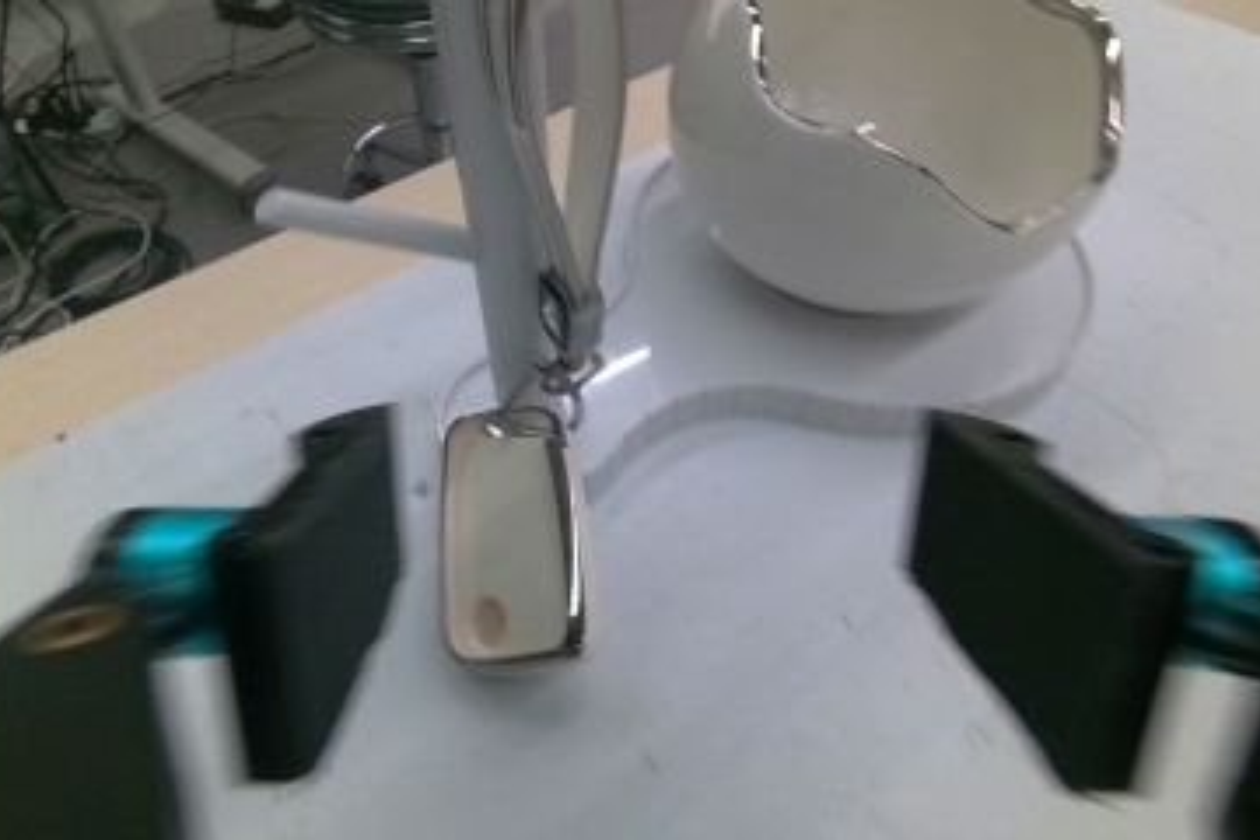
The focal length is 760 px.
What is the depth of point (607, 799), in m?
0.176
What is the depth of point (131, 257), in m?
1.294
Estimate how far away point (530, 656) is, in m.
0.185
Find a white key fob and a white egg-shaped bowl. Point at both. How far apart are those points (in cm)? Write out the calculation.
White key fob: pixel (512, 537), depth ~ 20.3 cm
White egg-shaped bowl: pixel (890, 159), depth ~ 18.6 cm
Gap across the image ~ 13.4 cm
Depth gap = 20.3 - 18.6 = 1.7 cm
Total distance = sqrt(gap across the image**2 + depth gap**2) = sqrt(13.4**2 + 1.7**2) = 13.5 cm
